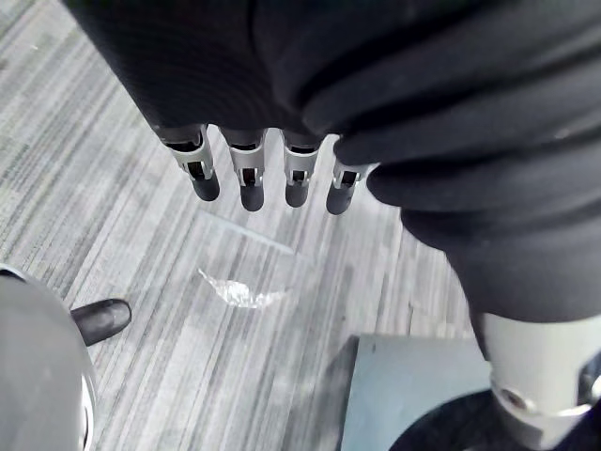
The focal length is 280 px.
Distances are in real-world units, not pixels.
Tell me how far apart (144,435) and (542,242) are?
66.0 cm

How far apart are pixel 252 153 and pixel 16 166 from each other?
0.599 meters

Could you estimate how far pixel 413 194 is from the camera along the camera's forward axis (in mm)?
86

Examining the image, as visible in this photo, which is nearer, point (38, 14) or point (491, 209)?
point (491, 209)

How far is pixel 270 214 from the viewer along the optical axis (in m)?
0.676

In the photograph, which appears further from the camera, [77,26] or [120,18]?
[77,26]

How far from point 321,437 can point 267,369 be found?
7.74 inches

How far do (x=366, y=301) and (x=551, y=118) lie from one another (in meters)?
0.717

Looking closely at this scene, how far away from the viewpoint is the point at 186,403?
537 millimetres

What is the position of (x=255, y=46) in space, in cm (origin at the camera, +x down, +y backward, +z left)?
(-4.3, -6.5, 1.2)

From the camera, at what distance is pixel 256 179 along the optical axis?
0.568 ft

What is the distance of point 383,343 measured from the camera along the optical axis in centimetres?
69.1

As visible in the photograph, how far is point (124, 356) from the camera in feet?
1.678

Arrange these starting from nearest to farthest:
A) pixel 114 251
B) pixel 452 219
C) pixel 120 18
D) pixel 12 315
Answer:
pixel 120 18
pixel 452 219
pixel 12 315
pixel 114 251

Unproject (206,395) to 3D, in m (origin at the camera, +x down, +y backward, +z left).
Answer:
(0.311, -0.552, 0.198)

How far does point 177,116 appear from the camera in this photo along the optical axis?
0.094 metres

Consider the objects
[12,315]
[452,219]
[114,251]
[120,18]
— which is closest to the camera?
[120,18]

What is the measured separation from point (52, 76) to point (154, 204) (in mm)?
304

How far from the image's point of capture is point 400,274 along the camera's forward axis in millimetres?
801

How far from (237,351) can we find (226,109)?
586mm

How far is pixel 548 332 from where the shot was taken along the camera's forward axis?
0.115 metres

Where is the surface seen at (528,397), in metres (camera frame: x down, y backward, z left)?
(0.089, -0.153, -0.119)
